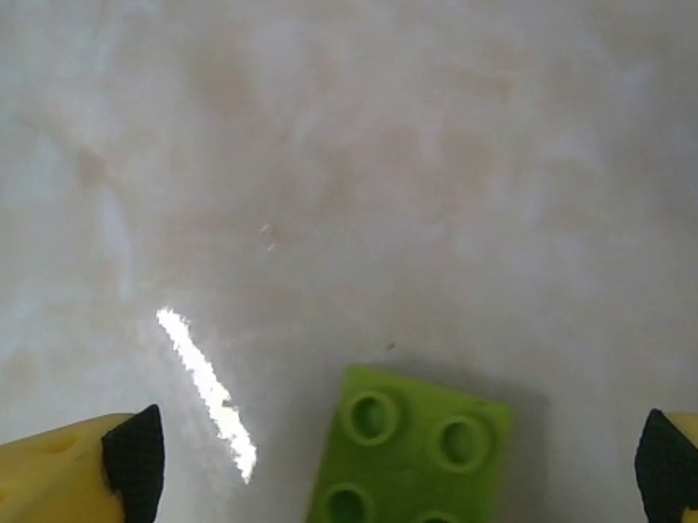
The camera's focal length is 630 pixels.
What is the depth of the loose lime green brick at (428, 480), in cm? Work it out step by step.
Real size ≈ 3.2 cm
Opposite edges: (324, 450), (493, 499)
Size in the image = √((493 − 324)² + (499 − 450)²) = 176 px
Depth = focal length × real size / size in the image = 630 × 3.2 / 176 = 11.5 cm
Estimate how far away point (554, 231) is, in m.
0.136
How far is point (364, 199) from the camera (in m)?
0.144
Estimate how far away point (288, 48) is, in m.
0.156
